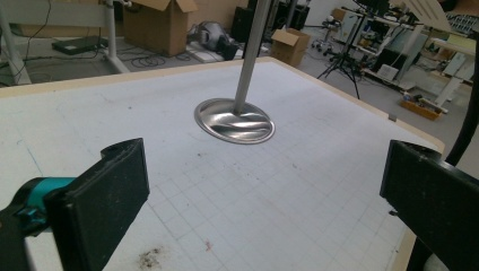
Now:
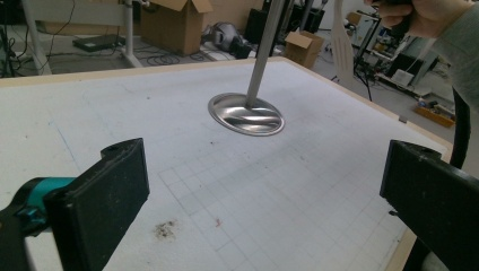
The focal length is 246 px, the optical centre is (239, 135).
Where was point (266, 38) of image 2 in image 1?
[252, 42]
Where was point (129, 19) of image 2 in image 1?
[111, 20]
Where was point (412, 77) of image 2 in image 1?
[397, 71]
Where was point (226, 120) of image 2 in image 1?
[213, 128]
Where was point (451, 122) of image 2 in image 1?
[435, 115]
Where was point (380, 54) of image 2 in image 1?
[365, 50]
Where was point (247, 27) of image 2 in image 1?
[233, 26]
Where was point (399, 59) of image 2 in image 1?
[384, 54]
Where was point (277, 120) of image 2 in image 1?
[267, 125]
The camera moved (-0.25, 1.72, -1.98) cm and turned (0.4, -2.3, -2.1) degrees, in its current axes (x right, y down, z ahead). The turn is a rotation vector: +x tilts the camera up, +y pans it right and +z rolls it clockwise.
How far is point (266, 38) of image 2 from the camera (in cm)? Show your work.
Same point in image 1: (252, 42)
Lens distortion: small
Corrected for the turn = (252, 42) rotated by (-0.4, 2.3, 2.1) degrees = (265, 44)
Parallax in y = 44 - 38 = 6 px, too small to triangulate
Depth by eye ≈ 39.7 cm
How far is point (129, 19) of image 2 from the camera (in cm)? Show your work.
Same point in image 1: (111, 20)
Lens distortion: small
Corrected for the turn = (111, 20) rotated by (-0.4, 2.3, 2.1) degrees = (128, 20)
Parallax in x = 128 - 129 = -1 px, too small to triangulate
Depth by eye ≈ 179.5 cm
